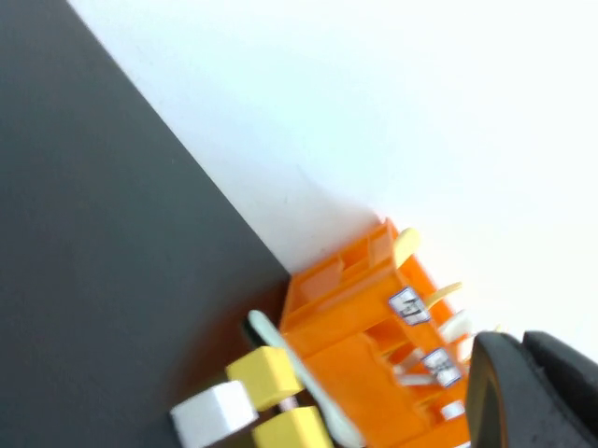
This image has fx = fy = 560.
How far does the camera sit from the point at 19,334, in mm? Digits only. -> 272
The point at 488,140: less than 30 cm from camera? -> No.
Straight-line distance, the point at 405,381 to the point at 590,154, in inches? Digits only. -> 11.3
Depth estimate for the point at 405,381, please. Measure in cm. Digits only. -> 51.1
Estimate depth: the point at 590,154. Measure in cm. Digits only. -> 55.9
